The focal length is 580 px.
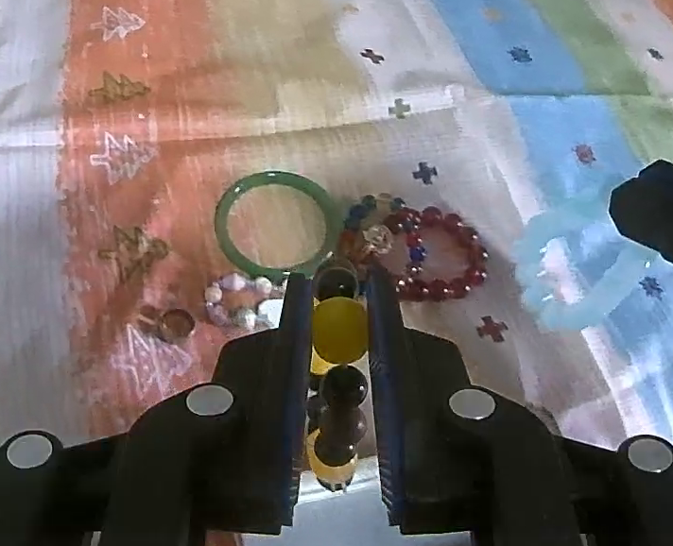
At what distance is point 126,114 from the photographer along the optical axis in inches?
13.88

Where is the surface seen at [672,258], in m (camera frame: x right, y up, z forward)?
(0.091, 0.000, 0.141)

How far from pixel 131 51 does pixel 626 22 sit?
50.7 centimetres

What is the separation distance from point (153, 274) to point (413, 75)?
0.245m

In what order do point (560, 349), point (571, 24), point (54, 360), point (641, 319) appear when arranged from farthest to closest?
point (571, 24) → point (641, 319) → point (560, 349) → point (54, 360)

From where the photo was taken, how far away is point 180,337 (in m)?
0.295

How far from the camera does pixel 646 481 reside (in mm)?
64

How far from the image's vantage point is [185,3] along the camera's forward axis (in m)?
0.413

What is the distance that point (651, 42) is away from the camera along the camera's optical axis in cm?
52.9

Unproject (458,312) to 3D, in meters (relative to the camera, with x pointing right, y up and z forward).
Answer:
(0.071, -0.024, 0.334)

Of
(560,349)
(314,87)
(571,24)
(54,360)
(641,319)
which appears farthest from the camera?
(571,24)

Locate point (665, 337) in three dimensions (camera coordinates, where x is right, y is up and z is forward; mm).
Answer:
(221, -54, 349)

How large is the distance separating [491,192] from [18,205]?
0.301 m

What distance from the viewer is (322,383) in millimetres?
117

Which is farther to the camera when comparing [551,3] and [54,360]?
[551,3]

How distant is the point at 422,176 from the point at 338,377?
0.279 m

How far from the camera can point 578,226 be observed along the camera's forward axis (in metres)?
0.381

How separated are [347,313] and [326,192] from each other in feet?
0.811

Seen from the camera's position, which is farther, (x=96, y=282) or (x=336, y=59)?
(x=336, y=59)

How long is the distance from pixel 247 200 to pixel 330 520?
0.619ft

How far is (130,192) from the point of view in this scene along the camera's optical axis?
329 mm

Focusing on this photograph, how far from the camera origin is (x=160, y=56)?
0.384 metres

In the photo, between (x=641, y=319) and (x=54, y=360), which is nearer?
(x=54, y=360)
